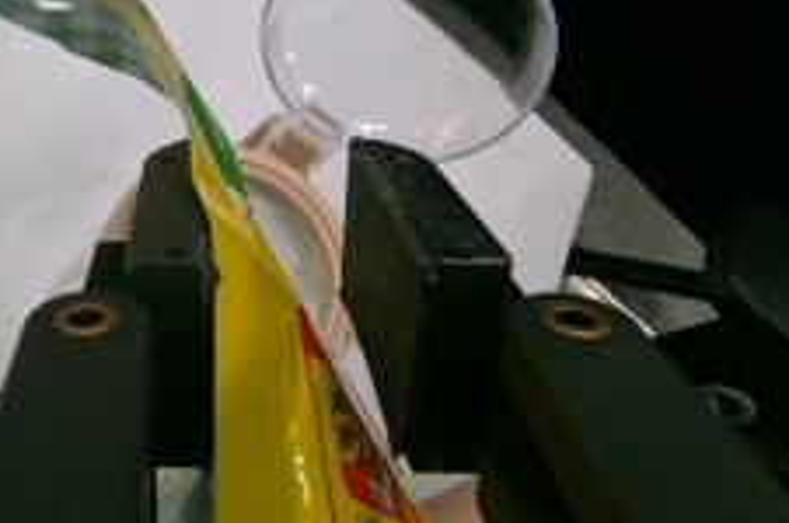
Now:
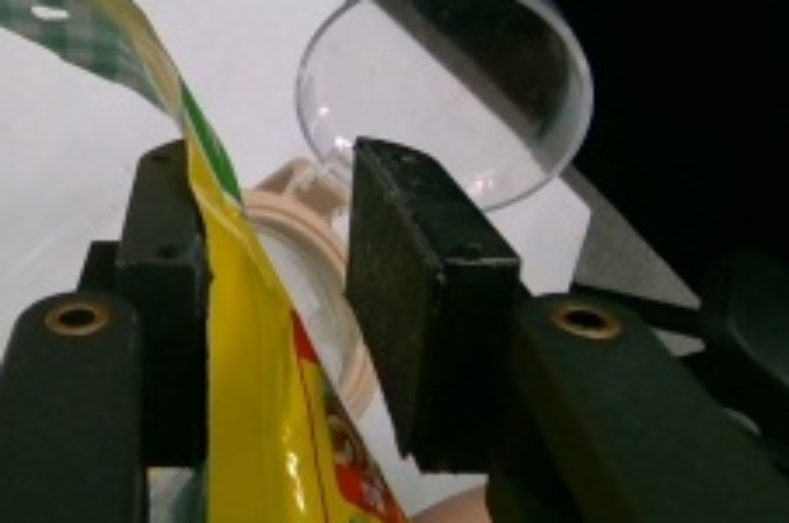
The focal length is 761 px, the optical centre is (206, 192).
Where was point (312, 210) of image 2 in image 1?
[287, 164]
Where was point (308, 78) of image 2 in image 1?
[274, 20]
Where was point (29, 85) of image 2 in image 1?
[12, 55]
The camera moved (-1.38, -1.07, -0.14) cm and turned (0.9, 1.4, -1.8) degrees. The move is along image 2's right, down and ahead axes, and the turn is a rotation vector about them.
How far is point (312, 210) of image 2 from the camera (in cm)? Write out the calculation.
Match in image 1: (287, 164)
Lens distortion: small
Without the rotation = (287, 164) rotated by (-0.9, -1.4, 1.8) degrees = (269, 178)
Shift in x = 269 − 312 = -43 px
Pixels from centre = 269 − 206 = 63 px
Depth = (focal length × move right − pixels from centre × move ahead) / shift = (761 × (-1.38) − 63 × (-0.14)) / (-43) = (-1050.18 − (-8.82)) / (-43) = -1041.36 / (-43) = 24.2 cm
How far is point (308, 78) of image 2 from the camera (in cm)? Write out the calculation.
Match in image 1: (274, 20)
Lens distortion: small
Without the rotation = (274, 20) rotated by (-0.9, -1.4, 1.8) degrees = (260, 35)
Shift in x = 260 − 308 = -48 px
Pixels from centre = 260 − 206 = 54 px
Depth = (focal length × move right − pixels from centre × move ahead) / shift = (761 × (-1.38) − 54 × (-0.14)) / (-48) = (-1050.18 − (-7.56)) / (-48) = -1042.62 / (-48) = 21.7 cm
